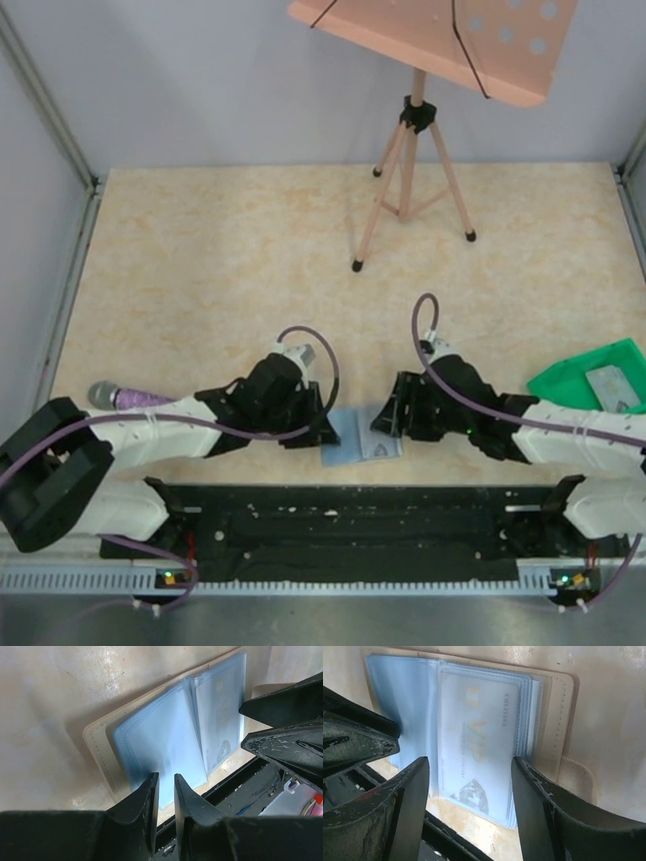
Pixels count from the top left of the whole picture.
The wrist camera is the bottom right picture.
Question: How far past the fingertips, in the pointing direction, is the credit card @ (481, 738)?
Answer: Looks like 1.8 centimeters.

